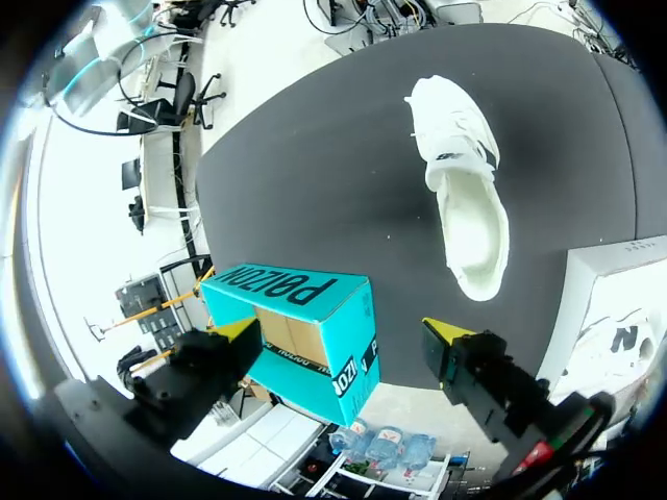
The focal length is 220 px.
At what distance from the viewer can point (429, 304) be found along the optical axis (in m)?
0.346

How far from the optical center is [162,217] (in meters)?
2.176

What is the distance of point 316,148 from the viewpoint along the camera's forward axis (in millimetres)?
384

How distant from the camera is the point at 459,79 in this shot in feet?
0.728

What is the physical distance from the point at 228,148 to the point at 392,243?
517mm

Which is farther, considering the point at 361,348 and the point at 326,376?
the point at 326,376

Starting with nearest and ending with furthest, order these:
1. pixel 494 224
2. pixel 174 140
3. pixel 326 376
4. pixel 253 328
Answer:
pixel 253 328, pixel 494 224, pixel 326 376, pixel 174 140

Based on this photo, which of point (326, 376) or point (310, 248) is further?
point (326, 376)

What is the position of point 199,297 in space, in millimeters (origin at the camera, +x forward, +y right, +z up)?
(2017, -1527, -581)

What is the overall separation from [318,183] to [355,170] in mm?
83

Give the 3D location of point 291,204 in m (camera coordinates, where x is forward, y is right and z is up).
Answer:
(0.450, -0.099, 0.084)

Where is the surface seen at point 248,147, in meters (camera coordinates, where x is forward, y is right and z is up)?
(0.482, -0.227, 0.245)

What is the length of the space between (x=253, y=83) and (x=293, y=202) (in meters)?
1.670

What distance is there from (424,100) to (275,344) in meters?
0.714

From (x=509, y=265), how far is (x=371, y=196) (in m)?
0.251

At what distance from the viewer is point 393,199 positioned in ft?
1.099

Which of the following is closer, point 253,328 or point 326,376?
point 253,328

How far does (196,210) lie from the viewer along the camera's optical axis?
7.800 ft

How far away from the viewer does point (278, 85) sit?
1.251 m

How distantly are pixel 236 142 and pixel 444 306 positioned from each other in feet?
2.047

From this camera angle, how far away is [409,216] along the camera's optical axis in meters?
0.330

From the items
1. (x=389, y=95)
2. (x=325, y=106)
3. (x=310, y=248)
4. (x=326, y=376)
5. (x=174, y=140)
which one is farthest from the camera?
(x=174, y=140)

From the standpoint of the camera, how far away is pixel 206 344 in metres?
0.063
